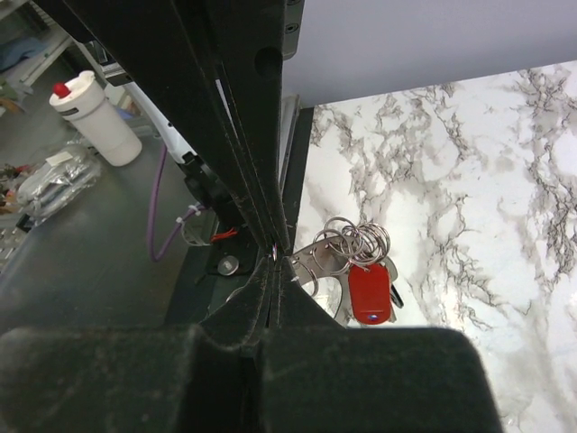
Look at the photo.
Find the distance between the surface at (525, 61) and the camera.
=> The depth is 57.3 centimetres.
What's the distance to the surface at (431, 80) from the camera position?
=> Approximately 62.0 centimetres.
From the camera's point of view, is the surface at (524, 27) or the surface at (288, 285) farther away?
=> the surface at (524, 27)
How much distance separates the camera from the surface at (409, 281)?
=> Estimated at 39.6 centimetres.
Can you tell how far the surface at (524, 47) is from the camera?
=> Approximately 55.9 centimetres.
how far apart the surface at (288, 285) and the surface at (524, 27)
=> Around 64.1 centimetres, point to point.
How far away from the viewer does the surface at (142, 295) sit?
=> The camera is 49.7 centimetres from the surface at (142, 295).
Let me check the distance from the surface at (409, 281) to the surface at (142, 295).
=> approx 35.9 centimetres
